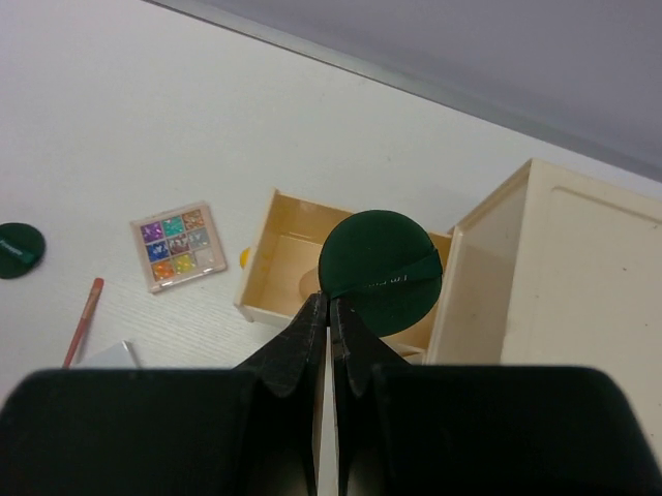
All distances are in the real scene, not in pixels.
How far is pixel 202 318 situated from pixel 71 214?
15.9cm

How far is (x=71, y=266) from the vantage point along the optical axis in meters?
0.364

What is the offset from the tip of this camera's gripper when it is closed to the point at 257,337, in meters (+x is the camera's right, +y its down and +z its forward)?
(-0.063, 0.061, 0.216)

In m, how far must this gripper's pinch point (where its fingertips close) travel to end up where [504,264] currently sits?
0.077

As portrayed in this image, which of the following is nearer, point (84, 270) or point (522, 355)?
point (522, 355)

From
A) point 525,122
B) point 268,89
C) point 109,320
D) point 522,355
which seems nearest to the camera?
point 522,355

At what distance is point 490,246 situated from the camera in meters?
0.191

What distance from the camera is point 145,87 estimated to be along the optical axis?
42.7cm

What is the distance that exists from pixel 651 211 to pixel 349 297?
138 mm

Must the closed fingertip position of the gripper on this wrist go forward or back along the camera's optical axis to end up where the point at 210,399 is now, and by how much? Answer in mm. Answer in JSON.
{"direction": "back", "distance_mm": 116}

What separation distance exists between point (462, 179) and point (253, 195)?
0.223 m

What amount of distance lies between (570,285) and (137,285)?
1.112 ft

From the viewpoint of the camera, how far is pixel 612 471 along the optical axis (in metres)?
0.029

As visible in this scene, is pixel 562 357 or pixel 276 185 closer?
pixel 562 357

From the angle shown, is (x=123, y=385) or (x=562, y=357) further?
(x=562, y=357)

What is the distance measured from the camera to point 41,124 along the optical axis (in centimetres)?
40.1

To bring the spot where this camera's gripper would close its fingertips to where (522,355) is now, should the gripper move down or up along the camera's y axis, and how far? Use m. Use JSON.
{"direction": "down", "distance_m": 0.019}

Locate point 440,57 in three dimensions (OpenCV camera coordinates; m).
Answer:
(0.126, -0.211, 0.452)

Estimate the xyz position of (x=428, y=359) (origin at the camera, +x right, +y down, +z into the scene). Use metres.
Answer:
(0.052, 0.058, 0.210)

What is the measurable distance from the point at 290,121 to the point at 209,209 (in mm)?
129

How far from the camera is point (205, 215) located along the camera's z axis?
390 mm

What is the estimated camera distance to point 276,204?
0.850 ft

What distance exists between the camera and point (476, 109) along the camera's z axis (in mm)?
477

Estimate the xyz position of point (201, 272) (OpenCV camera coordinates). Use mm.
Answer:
(-116, 24, 374)

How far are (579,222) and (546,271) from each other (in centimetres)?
2.8

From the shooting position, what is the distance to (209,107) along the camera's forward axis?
0.429m

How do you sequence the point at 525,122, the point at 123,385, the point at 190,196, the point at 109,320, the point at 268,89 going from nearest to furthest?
the point at 123,385
the point at 109,320
the point at 190,196
the point at 268,89
the point at 525,122
